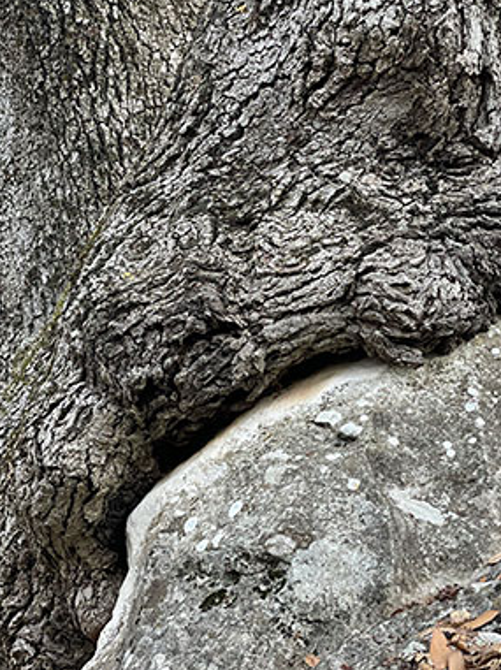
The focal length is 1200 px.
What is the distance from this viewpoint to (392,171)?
3.00m

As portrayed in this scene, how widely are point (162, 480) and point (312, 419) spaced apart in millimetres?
433

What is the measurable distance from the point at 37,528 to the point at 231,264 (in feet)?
2.78

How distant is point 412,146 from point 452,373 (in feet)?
1.95

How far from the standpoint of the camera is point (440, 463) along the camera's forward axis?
2.68 metres

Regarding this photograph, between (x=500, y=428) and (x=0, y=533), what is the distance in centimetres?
135

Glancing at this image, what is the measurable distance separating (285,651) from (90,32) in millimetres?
2184

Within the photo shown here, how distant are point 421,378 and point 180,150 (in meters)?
0.87

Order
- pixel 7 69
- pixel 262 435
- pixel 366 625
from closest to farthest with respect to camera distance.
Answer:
1. pixel 366 625
2. pixel 262 435
3. pixel 7 69

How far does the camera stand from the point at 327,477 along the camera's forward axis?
2648 mm

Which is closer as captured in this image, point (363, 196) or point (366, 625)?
point (366, 625)

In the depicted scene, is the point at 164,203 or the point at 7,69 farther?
the point at 7,69

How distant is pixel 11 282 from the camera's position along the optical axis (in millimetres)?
3914

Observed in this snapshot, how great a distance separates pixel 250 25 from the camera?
3.09 m

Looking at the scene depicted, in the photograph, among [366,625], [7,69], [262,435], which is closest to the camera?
[366,625]

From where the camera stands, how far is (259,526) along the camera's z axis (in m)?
2.59

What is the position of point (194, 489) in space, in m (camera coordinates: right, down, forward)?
(-0.13, 0.36, 2.78)

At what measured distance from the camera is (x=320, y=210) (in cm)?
295

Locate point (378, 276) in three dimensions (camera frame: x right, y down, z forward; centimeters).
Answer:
(30, -14, 283)

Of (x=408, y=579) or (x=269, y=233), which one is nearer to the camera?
(x=408, y=579)

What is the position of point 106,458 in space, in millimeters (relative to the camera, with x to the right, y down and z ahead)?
(-357, 305, 2979)

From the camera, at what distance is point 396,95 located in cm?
297

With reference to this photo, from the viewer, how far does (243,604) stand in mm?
2464
